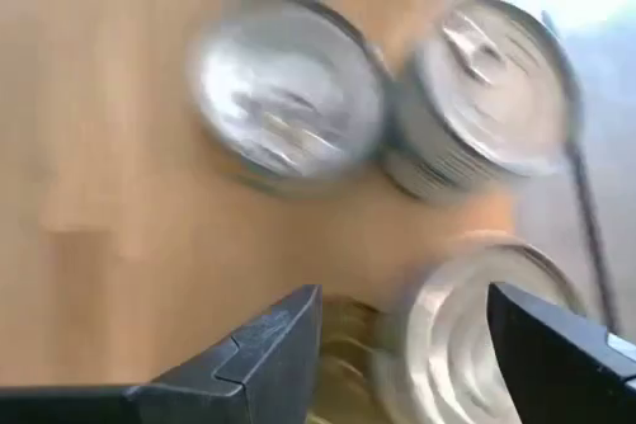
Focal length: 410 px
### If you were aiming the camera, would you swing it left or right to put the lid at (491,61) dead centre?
Right.

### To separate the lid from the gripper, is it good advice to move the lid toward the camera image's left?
No.

